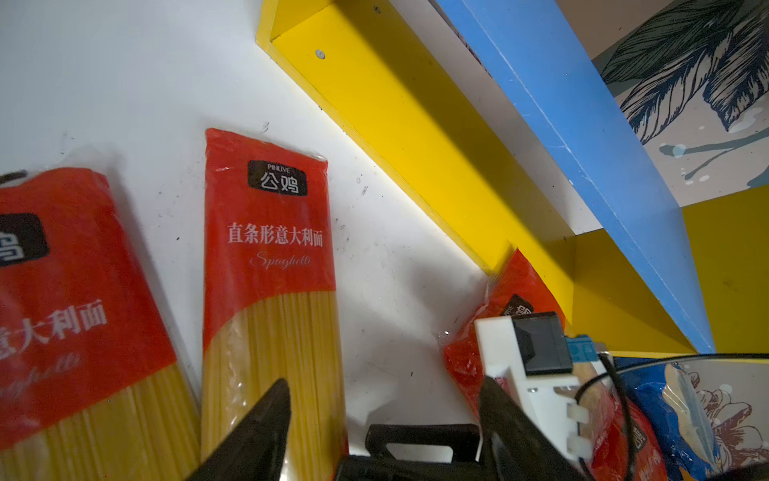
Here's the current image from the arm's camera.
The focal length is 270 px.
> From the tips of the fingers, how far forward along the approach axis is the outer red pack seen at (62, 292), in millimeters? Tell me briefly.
Around 37 millimeters forward.
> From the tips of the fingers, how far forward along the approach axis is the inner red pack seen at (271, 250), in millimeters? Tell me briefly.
Around 88 millimeters forward.
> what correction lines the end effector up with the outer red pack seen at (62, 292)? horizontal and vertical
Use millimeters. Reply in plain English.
141 millimeters to the left and 12 millimeters up, then it's aligned.
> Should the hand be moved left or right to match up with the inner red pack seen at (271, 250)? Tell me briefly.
Left.
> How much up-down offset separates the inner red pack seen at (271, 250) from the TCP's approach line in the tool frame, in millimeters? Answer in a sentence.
Moving 3 millimeters up aligns it.
